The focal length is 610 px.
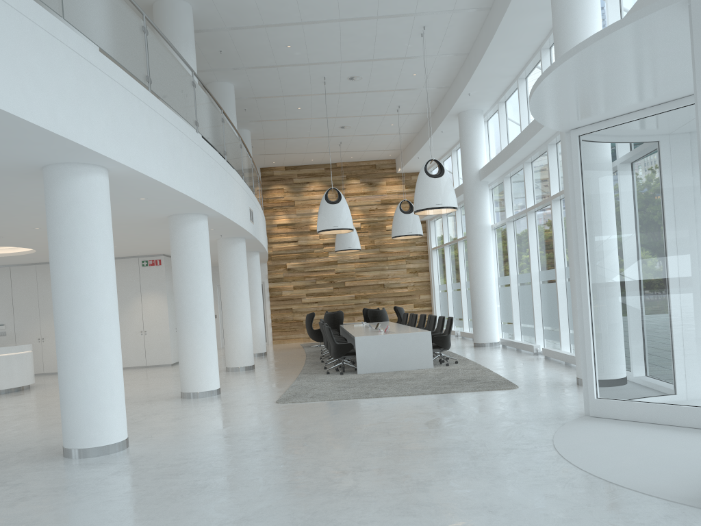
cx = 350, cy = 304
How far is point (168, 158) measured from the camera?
7.95 m

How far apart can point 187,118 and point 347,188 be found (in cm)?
1435

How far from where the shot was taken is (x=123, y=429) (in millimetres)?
6658

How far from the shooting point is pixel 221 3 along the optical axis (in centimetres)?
1044

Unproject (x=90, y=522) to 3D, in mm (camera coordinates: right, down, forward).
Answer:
(-1861, 1555, 4349)

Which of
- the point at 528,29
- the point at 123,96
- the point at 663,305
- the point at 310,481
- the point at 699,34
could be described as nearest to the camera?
the point at 699,34

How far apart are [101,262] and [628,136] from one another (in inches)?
222

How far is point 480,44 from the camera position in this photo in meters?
12.3

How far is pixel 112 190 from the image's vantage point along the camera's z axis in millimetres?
7917

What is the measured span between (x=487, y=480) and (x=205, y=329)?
666 cm

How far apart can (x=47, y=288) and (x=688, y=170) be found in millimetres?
15964

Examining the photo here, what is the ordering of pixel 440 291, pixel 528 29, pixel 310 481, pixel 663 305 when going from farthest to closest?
pixel 440 291
pixel 528 29
pixel 663 305
pixel 310 481

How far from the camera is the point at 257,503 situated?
4496mm

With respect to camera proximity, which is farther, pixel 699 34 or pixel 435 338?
pixel 435 338

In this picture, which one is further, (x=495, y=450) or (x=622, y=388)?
(x=622, y=388)

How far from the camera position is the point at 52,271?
6444 mm

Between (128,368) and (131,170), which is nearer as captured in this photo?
(131,170)

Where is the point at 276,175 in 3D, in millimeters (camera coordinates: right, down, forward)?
(-2783, -4892, 22961)

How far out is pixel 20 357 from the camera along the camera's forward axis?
13.2m

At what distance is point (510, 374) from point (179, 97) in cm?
686

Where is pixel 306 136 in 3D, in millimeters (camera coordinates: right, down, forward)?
(-1391, -5303, 19121)

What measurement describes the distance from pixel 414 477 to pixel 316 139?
1620 cm

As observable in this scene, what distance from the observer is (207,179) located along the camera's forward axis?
31.8ft
